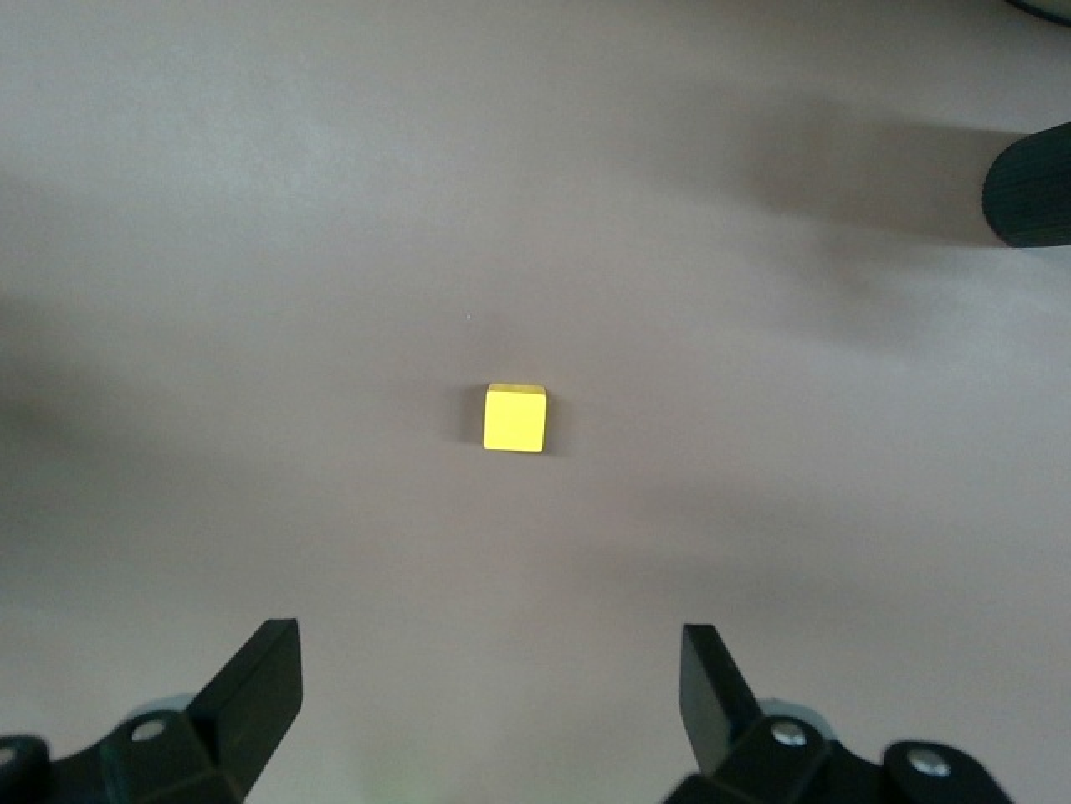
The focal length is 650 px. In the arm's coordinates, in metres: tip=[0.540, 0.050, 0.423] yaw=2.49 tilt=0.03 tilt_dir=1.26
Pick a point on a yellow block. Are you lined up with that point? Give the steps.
Yellow block: at (514, 414)
Going straight down, the gripper lands at: (517, 412)
Error right in the image ~ -0.003 m
Error up in the image ~ -0.002 m
Image right, in the arm's axes = (cos(yaw), sin(yaw)) = (cos(2.49), sin(2.49)) = (-0.795, 0.606)
Image up, in the arm's axes = (-sin(yaw), cos(yaw)) = (-0.606, -0.795)
Move = error right * image right + error up * image up = -0.003 * (-0.795, 0.606) + (-0.002) * (-0.606, -0.795) = (0.004, 0.000) m
Target = tip + move = (0.540, 0.050) + (0.004, 0.000) = (0.544, 0.050) m
Distance to move = sqrt(0.004**2 + 0.000**2) = 0.004 m
Lined up (within 0.02 m)? 0.004 < 0.02, so yes
